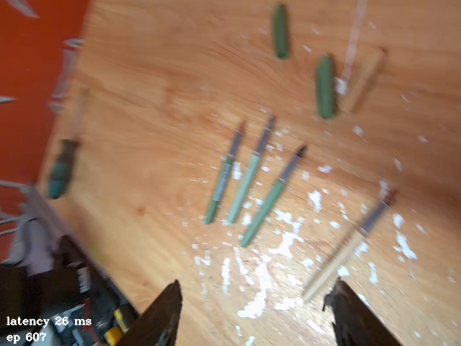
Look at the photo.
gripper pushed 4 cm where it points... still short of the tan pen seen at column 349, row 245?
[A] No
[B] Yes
B
